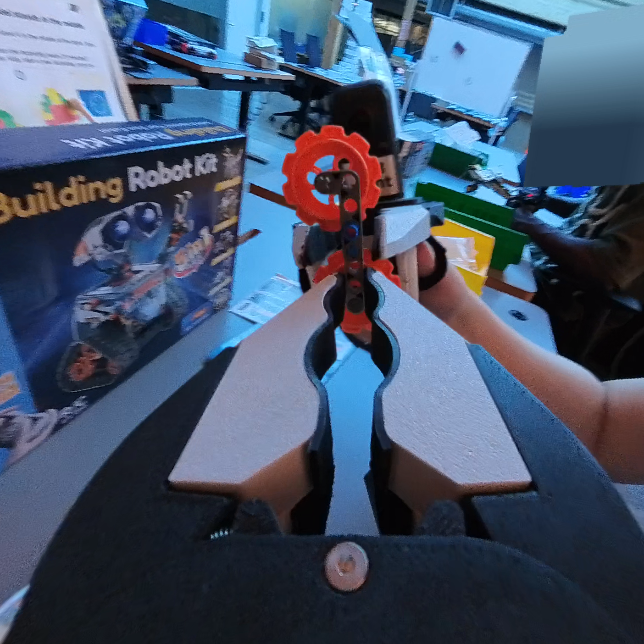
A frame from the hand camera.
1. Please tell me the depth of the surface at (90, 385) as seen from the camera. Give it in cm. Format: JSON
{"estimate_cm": 35.2}
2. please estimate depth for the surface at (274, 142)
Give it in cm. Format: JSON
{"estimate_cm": 410.0}
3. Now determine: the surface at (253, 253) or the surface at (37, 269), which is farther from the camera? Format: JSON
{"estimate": "surface at (253, 253)"}
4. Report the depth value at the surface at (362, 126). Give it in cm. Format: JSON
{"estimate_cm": 25.6}
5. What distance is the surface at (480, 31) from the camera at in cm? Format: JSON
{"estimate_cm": 305.2}
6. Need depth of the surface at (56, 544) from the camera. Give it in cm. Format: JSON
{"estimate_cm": 6.2}
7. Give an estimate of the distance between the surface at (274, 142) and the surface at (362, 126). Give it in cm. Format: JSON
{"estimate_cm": 430.8}
